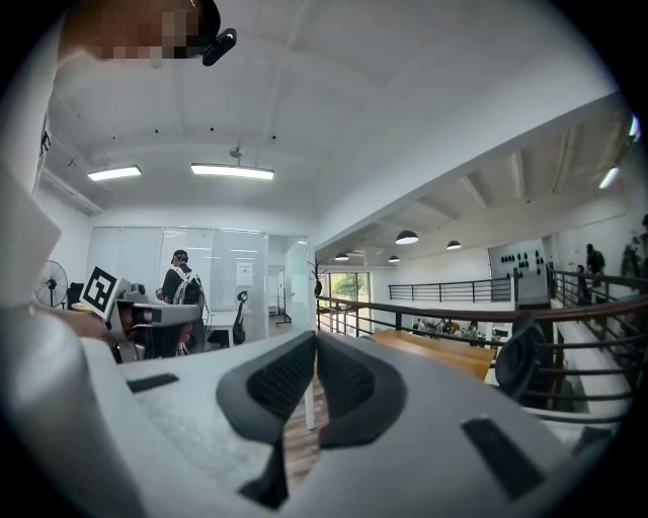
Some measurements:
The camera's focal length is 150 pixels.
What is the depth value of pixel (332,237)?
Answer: Pixel (332,237) sits 2.92 m from the camera.
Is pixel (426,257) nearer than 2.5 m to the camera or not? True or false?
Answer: false
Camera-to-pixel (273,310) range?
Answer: The camera sees pixel (273,310) at a depth of 5.18 m.
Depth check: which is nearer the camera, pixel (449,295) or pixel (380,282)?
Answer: In the depth comparison of pixel (449,295) and pixel (380,282), the closer one is pixel (449,295).
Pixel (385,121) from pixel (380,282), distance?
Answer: The direct distance between pixel (385,121) and pixel (380,282) works out to 7.17 m.
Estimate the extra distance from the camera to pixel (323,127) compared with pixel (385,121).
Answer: Pixel (323,127) sits deeper in the scene than pixel (385,121), by 0.55 m.
